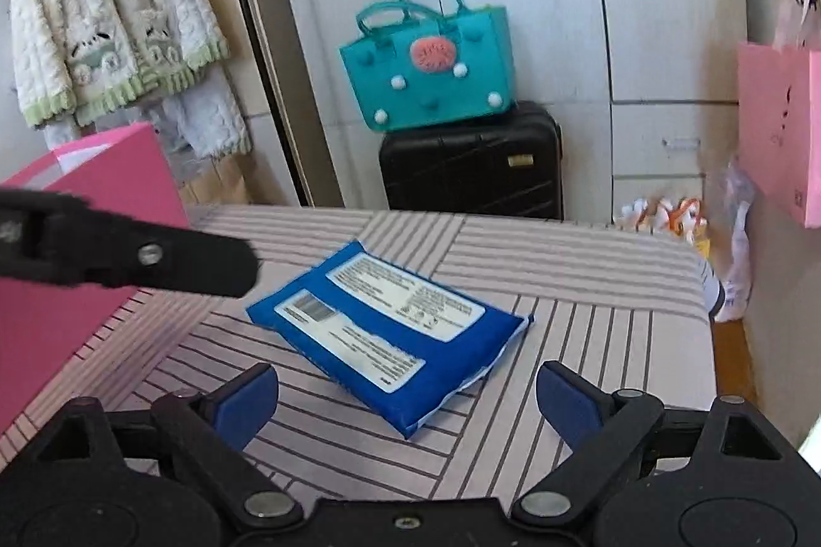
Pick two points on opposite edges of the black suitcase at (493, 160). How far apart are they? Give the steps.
Physical span ≈ 35.1 cm
Endpoints: (379, 160), (561, 160)
Span in pixels = 561 - 379 = 182 px
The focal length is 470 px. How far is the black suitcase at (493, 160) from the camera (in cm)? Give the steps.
Depth = focal length × physical span / span in pixels = 470 × 35.1 / 182 = 90.6 cm
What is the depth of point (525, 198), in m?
0.879
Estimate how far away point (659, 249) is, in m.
0.252
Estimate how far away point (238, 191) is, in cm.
125.8
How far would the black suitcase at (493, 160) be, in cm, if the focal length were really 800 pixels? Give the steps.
Depth = focal length × physical span / span in pixels = 800 × 35.1 / 182 = 154.3 cm
